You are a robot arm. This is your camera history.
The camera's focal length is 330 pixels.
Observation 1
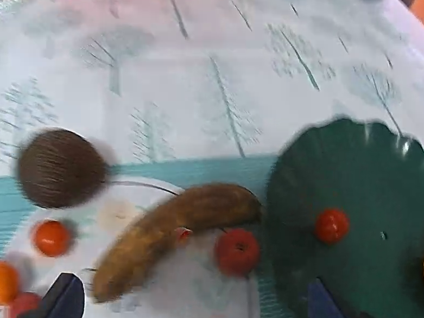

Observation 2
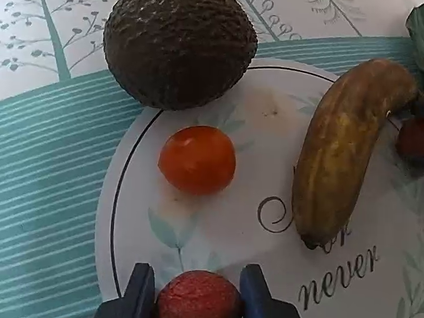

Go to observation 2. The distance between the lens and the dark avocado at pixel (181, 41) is eleven centimetres.
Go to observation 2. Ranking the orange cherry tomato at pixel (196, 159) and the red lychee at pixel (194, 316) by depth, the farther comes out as the orange cherry tomato.
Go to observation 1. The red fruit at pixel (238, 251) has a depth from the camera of twenty-three centimetres.
